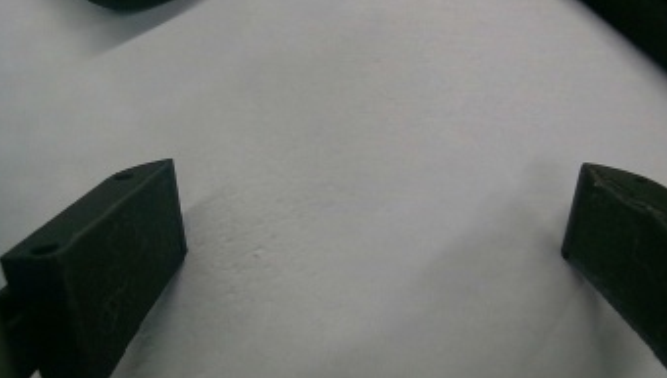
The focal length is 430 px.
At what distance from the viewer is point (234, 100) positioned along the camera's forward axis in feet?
0.379

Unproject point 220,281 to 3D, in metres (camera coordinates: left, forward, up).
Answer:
(0.025, 0.094, -0.020)

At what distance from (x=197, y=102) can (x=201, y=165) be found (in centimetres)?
1.9

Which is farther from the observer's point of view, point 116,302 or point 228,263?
point 228,263

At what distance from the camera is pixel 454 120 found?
113 millimetres

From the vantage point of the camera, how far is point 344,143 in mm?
110

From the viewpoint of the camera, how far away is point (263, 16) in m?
0.129

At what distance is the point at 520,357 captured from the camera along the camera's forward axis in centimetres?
8.8

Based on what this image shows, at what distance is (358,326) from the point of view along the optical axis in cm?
9.0

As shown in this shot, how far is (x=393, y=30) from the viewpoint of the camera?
0.127 m

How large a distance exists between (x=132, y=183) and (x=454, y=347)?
72mm

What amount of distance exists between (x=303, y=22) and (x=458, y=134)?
2.25 inches

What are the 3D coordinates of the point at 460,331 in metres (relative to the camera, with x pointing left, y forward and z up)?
(-0.027, 0.090, -0.031)

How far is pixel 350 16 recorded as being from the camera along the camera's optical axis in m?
0.129

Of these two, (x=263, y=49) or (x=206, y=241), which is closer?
(x=206, y=241)

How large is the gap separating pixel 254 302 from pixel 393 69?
0.074m

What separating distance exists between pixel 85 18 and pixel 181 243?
0.271ft

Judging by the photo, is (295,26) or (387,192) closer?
(387,192)

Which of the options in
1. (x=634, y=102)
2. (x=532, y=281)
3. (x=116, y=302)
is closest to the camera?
(x=116, y=302)

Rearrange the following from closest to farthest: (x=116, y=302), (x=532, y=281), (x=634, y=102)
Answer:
1. (x=116, y=302)
2. (x=532, y=281)
3. (x=634, y=102)

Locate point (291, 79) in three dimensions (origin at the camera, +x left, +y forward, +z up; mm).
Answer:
(12, 119, 31)

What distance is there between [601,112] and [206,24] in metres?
0.116

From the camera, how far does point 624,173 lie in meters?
0.079
